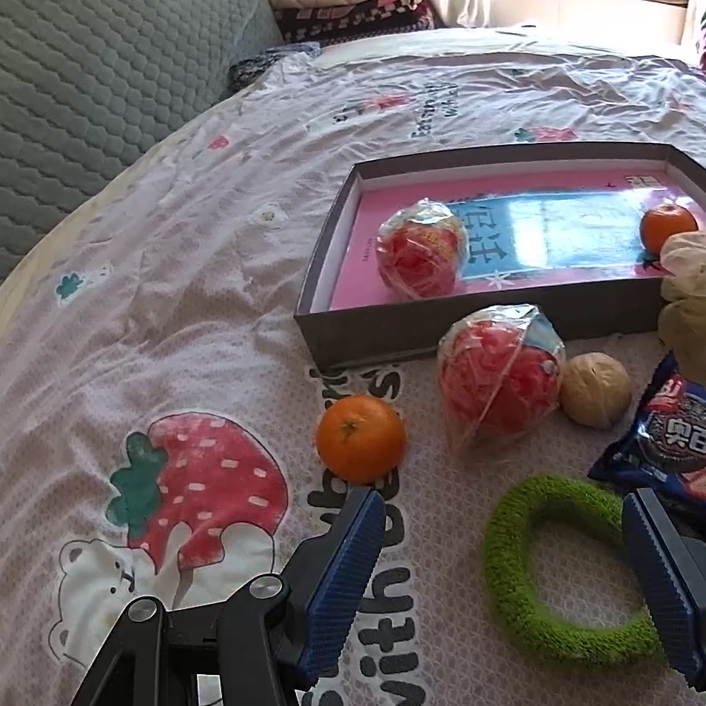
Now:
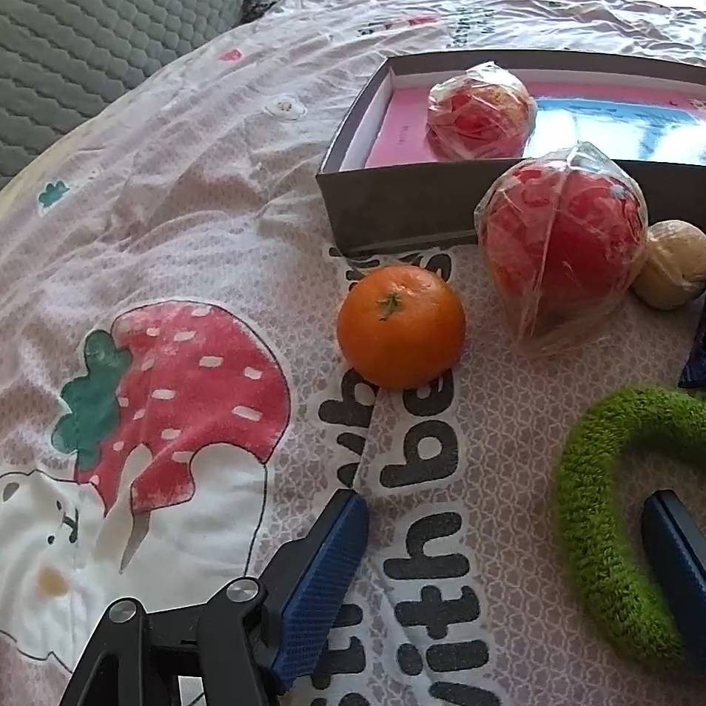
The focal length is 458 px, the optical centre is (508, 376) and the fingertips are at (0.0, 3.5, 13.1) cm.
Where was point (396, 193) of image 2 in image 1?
[356, 330]
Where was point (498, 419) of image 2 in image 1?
[430, 504]
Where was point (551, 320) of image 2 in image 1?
[476, 441]
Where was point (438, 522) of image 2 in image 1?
[393, 574]
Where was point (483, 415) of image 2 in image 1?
[420, 501]
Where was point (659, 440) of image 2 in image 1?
[562, 514]
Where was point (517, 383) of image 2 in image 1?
[447, 479]
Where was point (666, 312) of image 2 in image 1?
[584, 427]
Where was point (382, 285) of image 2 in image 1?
[344, 413]
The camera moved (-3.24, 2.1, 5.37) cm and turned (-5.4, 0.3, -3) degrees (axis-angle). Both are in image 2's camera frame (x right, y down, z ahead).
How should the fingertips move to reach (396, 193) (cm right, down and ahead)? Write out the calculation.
Match in image 1: (356, 330)
Lens distortion: too large to triangulate
Depth by eye ≈ 16.0 cm
Right of the camera ≈ -4.2 cm
Down from the camera ≈ -6.9 cm
From the fingertips = (right, down, depth) - fingertips = (-4.2, -6.9, 16.0) - (0.0, 3.5, 13.1) = (-4.2, -10.4, 2.9) cm
Between the fingers? no
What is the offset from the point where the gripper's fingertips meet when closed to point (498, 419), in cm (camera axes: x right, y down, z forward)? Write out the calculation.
Match in image 1: (430, 504)
Lens distortion: small
Without the rotation = (430, 504) rotated by (5.4, -0.3, 3) degrees = (424, 454)
Shift in x = 424 - 498 = -74 px
Pixels from centre = 424 - 508 = -84 px
Depth = (focal length × move right - pixels from centre × move ahead) / shift = (458 × (-3.24) - (-84) × 5.37) / (-74) = (-1483.92 - (-451.08)) / (-74) = -1032.84 / (-74) = 14.0 cm
Right of the camera = (x - centre x) × depth / focal length = (498 - 508) × 14.0 / 458 = -0.3 cm
Down from the camera = (y - centre y) × depth / focal length = (419 - 376) × 14.0 / 458 = 1.3 cm
From the fingertips = (right, down, depth) - fingertips = (-0.3, 1.3, 14.0) - (0.0, 3.5, 13.1) = (-0.3, -2.2, 0.9) cm
Between the fingers? no
